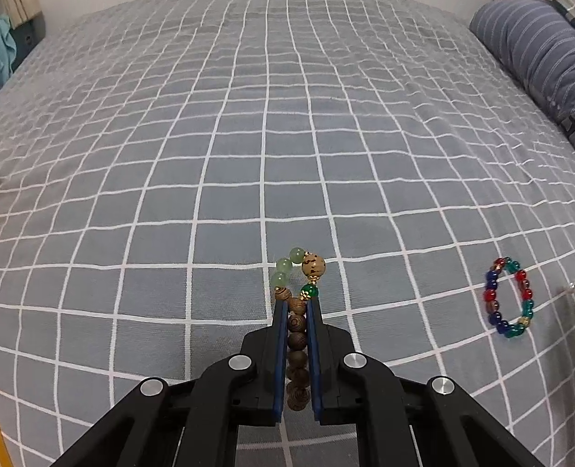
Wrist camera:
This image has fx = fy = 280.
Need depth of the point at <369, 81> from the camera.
approximately 0.362 m
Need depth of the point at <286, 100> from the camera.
approximately 0.312 m
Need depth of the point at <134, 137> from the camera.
approximately 0.263 m
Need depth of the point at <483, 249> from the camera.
approximately 0.196 m
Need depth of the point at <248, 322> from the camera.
approximately 0.159 m
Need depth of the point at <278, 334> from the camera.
approximately 0.087 m
